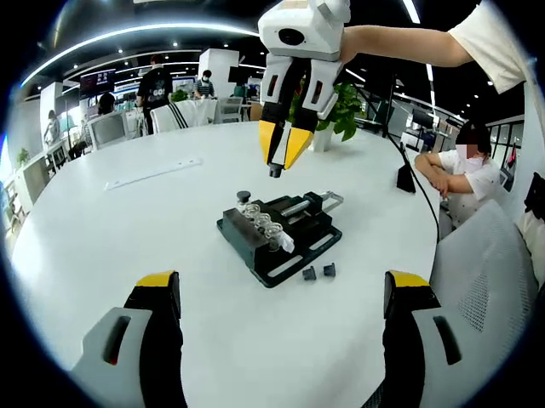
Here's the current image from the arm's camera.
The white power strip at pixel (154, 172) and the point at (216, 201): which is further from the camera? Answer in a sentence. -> Depth comparison of the white power strip at pixel (154, 172) and the point at (216, 201): the farther is the white power strip at pixel (154, 172).
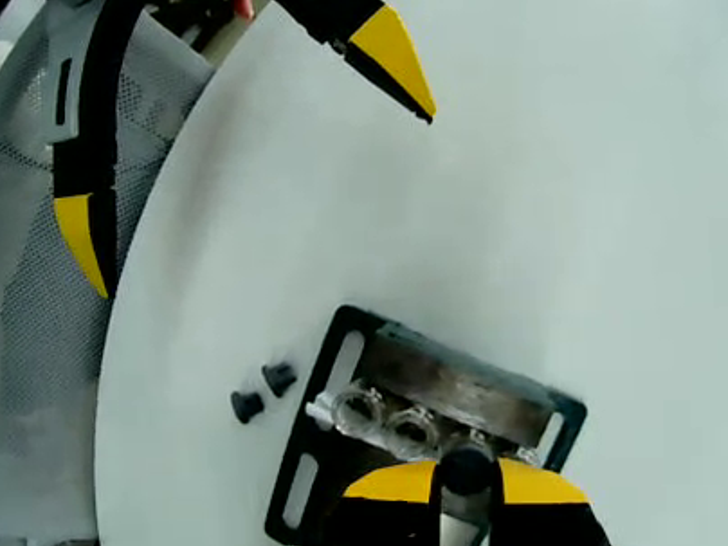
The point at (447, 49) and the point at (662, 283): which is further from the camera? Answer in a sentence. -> Depth comparison of the point at (447, 49) and the point at (662, 283): the farther is the point at (447, 49).
